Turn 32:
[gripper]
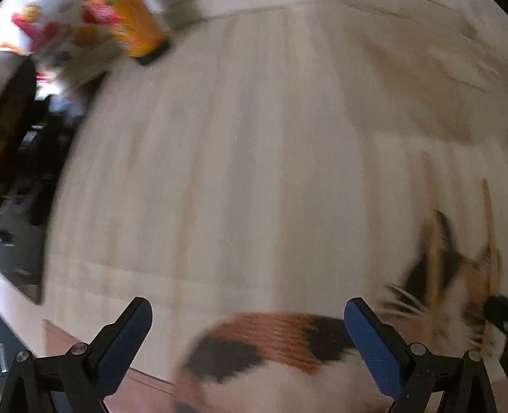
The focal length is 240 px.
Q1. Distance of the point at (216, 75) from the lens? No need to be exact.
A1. about 222 mm

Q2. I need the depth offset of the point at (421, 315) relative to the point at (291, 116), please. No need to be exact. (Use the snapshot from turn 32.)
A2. about -68 mm

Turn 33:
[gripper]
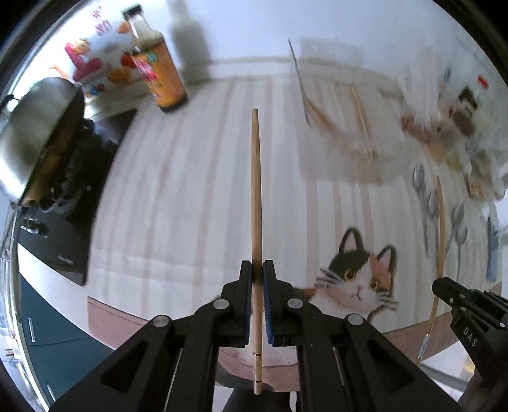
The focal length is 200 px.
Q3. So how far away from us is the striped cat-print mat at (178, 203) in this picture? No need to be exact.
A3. about 263 mm

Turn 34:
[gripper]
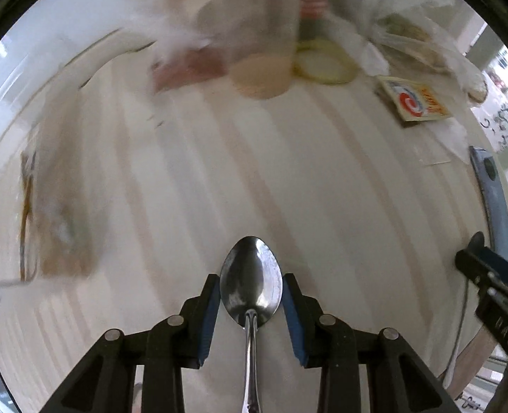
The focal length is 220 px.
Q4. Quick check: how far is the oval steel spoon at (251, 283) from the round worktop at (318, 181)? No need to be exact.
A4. about 78 mm

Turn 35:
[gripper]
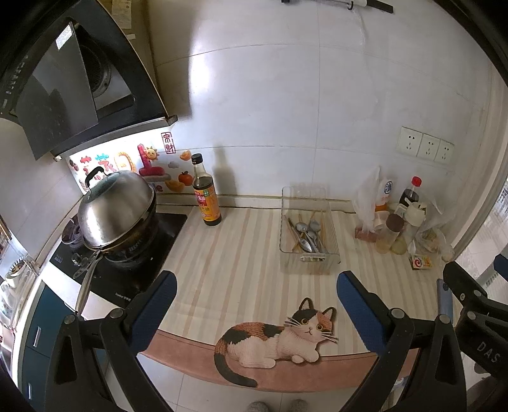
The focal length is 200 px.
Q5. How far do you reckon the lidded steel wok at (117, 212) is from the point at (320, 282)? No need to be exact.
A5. about 553 mm

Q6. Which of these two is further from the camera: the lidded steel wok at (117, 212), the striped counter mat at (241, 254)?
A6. the striped counter mat

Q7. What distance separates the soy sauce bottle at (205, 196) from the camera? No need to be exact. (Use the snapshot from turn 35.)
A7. about 546 mm

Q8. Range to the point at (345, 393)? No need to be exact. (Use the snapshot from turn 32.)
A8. about 111 mm

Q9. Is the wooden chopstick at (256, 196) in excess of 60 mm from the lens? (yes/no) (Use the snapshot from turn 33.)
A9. yes

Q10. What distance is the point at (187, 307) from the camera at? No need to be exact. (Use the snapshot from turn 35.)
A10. about 421 mm

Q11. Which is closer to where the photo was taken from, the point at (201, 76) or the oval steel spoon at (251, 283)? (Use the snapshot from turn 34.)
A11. the oval steel spoon at (251, 283)

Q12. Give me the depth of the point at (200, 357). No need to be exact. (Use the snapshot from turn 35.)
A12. about 327 mm

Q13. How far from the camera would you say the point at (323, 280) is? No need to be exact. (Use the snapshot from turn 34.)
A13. about 122 mm

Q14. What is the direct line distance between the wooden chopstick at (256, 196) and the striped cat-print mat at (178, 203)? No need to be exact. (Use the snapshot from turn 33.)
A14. about 175 mm

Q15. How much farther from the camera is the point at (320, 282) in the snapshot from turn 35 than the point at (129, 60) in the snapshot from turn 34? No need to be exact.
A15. 279 mm

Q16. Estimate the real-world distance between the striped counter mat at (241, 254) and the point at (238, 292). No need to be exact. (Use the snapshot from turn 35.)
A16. about 118 mm

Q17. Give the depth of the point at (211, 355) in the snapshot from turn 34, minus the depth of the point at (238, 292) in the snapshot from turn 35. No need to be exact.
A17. -340 mm

